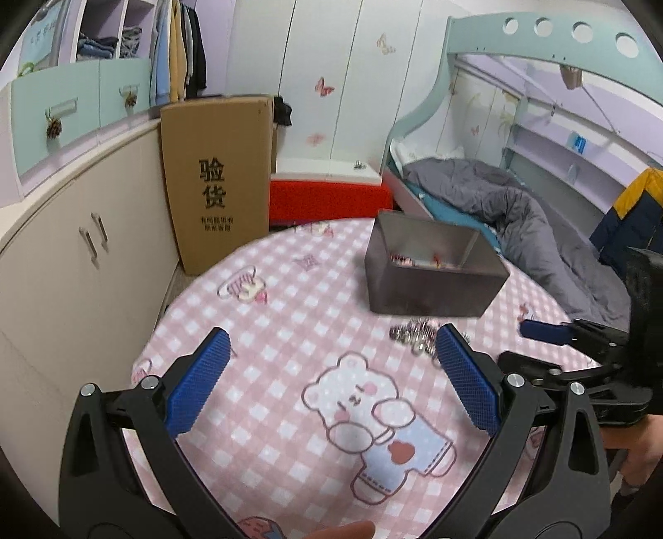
The camera is separated from point 491,69 by 126.8 centimeters.
Measured from the camera, point 354,337 is 22.8 centimeters away.
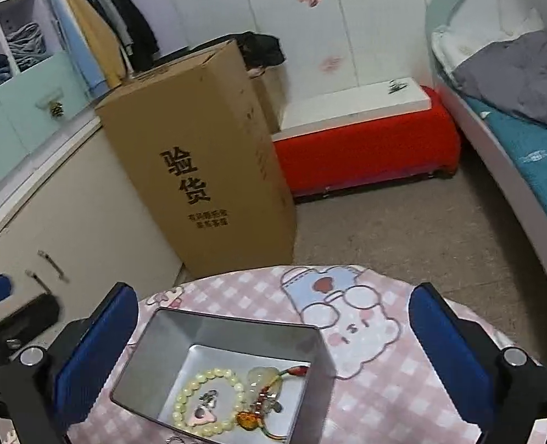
The camera is separated from point 387,95 by 133.2 centimeters.
Measured from the camera, point 202,316 is 25.4 centimeters away.
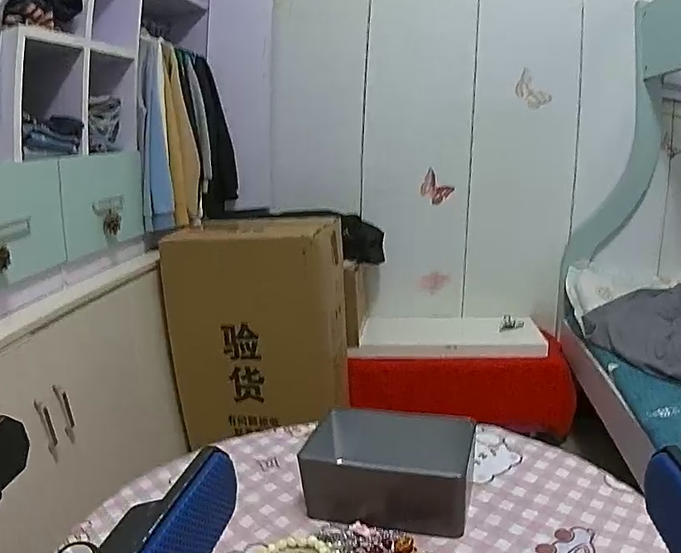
The camera is separated from point 580,427 by 172.4 centimeters.
Measured from the camera, point 257,383 is 133.8 centimeters away.
